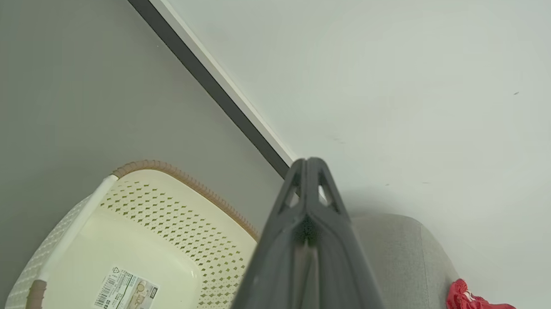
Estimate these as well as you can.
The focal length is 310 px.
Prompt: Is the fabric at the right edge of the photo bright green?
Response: No, the fabric at the right edge is red.

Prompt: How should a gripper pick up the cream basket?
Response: It should close its fingers gently over the rim and lift slowly so the basket doesn't tip.

Prompt: i need the depth for the basket at (x=90, y=271)
No need to be exact.
Response: 425 mm.

Prompt: Where along the depth axis is the spot at (x=404, y=55), counting from the camera? No need to be exact.
Response: 551 mm.

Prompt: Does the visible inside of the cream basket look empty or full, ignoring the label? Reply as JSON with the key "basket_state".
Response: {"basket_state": "empty"}

Prompt: Report the depth value at the spot at (x=95, y=63). No need to be exact.
Response: 510 mm.

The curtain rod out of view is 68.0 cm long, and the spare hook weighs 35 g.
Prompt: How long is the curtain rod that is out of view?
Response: The curtain rod is 68.0 cm long.

